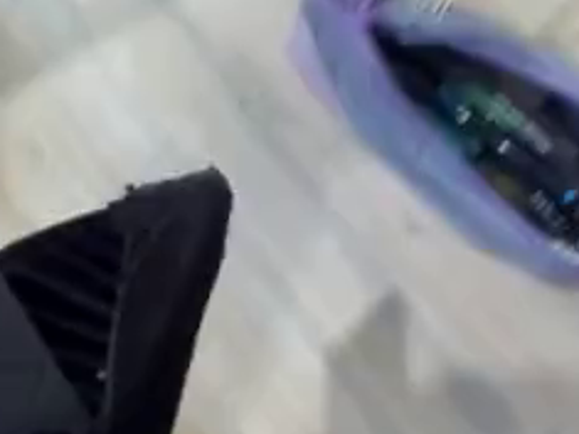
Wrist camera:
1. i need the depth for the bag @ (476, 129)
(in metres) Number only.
0.475
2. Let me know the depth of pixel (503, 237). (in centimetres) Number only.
47.0
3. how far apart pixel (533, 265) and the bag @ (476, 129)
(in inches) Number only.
3.3
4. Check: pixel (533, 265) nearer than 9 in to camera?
No
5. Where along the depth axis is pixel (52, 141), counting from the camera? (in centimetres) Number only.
55.1
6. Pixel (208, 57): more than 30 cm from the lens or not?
Yes
